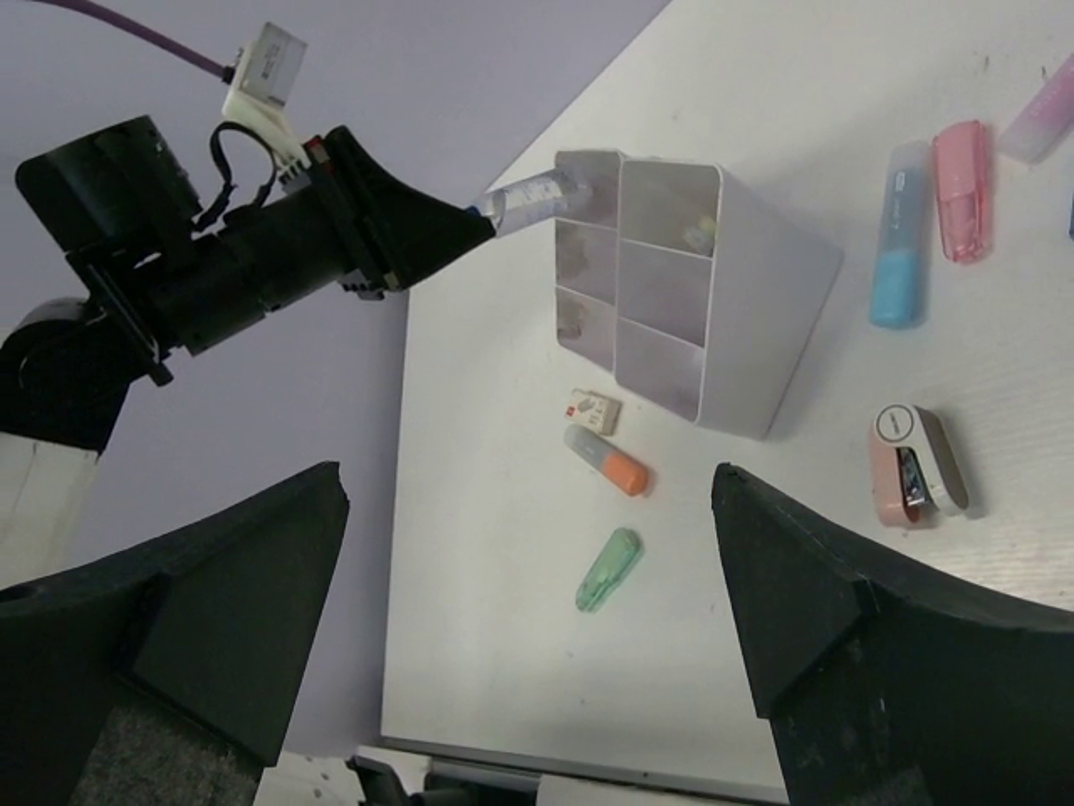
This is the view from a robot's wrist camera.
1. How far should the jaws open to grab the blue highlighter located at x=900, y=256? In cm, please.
2.3cm.
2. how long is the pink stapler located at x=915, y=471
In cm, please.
6.7cm.
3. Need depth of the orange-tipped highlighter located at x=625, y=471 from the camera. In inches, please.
21.4in.
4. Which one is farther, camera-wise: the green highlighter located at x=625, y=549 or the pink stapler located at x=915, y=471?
The green highlighter.
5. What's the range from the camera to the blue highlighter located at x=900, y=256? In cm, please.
39.1cm.
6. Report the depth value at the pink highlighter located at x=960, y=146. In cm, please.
38.0cm.
